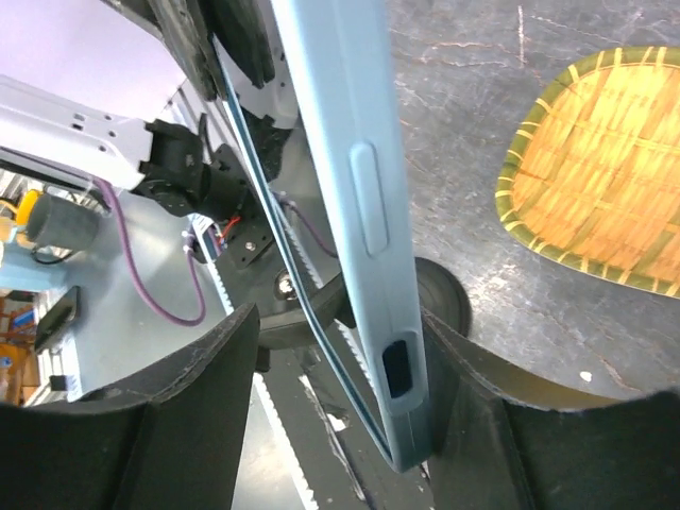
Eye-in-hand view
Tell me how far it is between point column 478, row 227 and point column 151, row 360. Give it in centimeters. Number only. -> 48.9
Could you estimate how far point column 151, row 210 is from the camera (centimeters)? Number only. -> 68.9
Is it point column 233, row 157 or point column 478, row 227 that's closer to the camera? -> point column 478, row 227
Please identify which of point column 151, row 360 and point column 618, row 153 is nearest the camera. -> point column 618, row 153
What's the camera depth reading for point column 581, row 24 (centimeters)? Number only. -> 36.1
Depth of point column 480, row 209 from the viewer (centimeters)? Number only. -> 37.4
